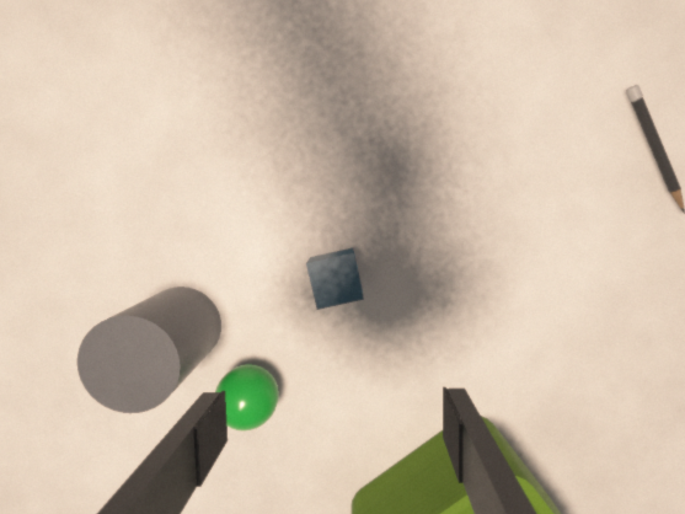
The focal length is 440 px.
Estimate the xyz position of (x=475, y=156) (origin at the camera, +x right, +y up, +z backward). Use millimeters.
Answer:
(86, 65, -278)

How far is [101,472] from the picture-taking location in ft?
1.02

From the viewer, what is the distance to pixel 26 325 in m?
0.30

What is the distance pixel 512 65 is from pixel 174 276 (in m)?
0.26

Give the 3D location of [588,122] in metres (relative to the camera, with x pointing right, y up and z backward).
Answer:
(0.158, 0.086, -0.273)

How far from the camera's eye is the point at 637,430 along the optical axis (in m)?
0.30

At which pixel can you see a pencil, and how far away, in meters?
(656, 144), 0.268 meters

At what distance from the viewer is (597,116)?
27.3 cm

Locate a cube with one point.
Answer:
(335, 278)

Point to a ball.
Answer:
[249,396]

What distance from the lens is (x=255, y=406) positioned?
0.864ft

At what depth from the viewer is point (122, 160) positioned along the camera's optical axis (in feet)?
0.93

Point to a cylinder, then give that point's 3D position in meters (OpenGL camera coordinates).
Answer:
[148, 349], at (-0.097, -0.047, -0.224)

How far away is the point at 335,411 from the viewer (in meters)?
0.30

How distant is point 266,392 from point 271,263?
81 millimetres

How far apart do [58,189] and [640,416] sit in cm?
41.9

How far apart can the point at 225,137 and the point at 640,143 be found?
0.874 feet

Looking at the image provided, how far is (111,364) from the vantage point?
22.6 centimetres
